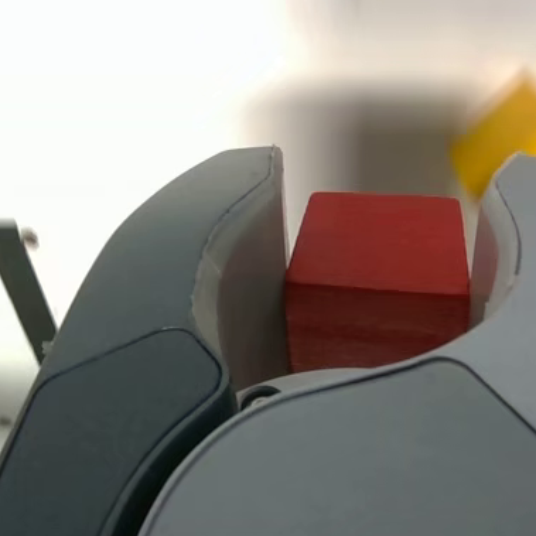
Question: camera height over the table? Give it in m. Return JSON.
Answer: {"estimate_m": 0.208}

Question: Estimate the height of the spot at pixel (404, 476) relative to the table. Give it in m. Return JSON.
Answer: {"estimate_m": 0.175}

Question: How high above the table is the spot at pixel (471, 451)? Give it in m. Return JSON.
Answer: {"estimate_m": 0.173}

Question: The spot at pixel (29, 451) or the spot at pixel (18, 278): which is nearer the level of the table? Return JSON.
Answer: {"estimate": "spot at pixel (18, 278)"}

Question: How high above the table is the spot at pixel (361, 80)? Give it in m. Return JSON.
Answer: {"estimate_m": 0.000}

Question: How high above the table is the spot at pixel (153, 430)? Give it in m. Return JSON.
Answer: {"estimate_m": 0.168}

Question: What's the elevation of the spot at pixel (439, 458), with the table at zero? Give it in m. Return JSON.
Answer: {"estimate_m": 0.173}

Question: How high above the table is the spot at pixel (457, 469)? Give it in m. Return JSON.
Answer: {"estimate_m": 0.174}

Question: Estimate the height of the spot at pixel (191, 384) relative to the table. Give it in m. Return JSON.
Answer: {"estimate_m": 0.162}

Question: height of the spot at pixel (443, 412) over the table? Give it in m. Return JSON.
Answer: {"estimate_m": 0.168}

